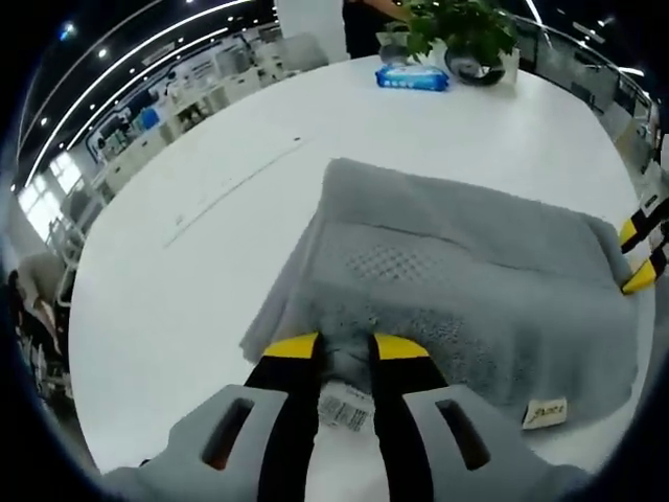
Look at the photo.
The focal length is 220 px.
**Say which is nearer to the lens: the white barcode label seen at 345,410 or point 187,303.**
white barcode label seen at 345,410

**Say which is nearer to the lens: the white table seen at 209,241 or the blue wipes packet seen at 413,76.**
white table

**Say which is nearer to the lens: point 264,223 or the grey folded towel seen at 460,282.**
grey folded towel seen at 460,282

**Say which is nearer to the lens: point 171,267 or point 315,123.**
point 171,267

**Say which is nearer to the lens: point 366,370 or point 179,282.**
point 366,370

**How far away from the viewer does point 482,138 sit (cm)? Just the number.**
23.2

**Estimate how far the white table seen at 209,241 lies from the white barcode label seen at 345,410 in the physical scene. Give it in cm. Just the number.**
19.5

